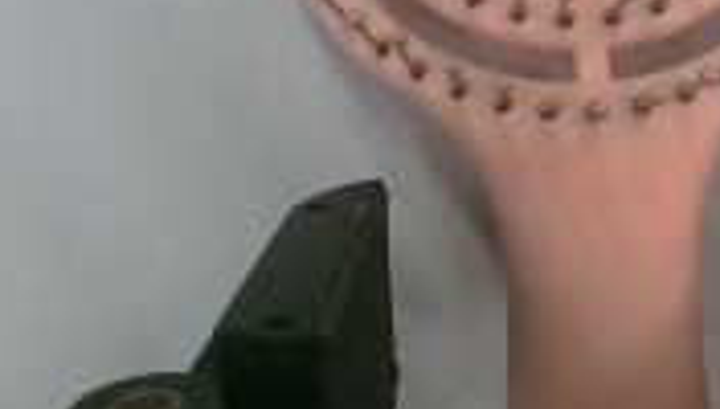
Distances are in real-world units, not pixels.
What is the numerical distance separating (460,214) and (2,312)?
6.3 centimetres

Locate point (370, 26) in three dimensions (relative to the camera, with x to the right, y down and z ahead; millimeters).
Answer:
(1, -19, 96)

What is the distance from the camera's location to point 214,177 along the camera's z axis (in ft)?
0.40

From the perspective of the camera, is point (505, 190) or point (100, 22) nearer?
point (505, 190)

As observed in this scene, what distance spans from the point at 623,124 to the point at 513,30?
15 mm

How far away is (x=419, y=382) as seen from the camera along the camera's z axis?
0.388 ft

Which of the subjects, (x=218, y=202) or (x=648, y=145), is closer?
(x=648, y=145)

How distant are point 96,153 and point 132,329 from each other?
0.02m

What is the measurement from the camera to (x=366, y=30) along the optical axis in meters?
0.10

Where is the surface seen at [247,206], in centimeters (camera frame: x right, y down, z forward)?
(-1.4, 0.0, 12.2)

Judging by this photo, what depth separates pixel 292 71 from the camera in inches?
4.72

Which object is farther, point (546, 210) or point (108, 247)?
point (108, 247)

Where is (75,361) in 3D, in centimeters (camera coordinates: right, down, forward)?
(-3.7, 2.1, 12.7)

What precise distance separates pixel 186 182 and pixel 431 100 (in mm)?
42

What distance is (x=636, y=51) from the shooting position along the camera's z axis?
0.09 metres

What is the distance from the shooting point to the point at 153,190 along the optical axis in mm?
124

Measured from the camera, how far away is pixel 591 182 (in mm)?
90

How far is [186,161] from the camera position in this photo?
123mm

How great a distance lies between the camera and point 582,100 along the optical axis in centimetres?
9.1

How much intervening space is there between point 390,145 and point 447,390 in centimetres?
3.3

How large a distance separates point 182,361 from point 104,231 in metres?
0.02
